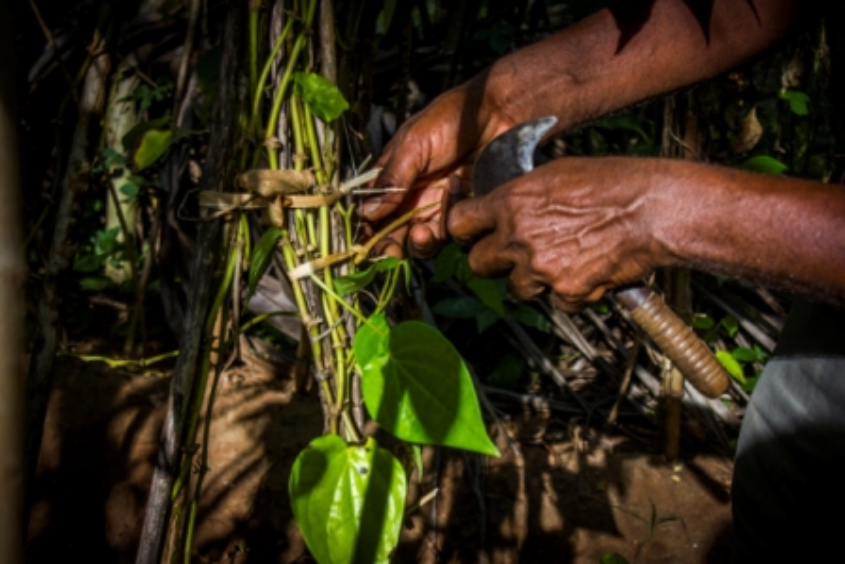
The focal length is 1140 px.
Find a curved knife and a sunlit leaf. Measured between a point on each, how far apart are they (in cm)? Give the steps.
Curved knife: pixel (630, 297), depth ≈ 76.6 cm
Sunlit leaf: pixel (419, 387), depth ≈ 67.6 cm
Offset across the image ≈ 15.1 cm
Depth offset = 76.6 - 67.6 = 9.0 cm
Straight-line distance = √(offset across the image² + depth offset²) = √(15.1² + 9.0²) = 17.6 cm
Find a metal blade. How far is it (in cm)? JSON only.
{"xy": [510, 155], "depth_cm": 76.8}
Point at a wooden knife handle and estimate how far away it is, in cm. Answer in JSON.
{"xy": [676, 340], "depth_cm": 75.6}
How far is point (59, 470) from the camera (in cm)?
110.9
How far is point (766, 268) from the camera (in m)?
0.70
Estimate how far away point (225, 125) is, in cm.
71.0
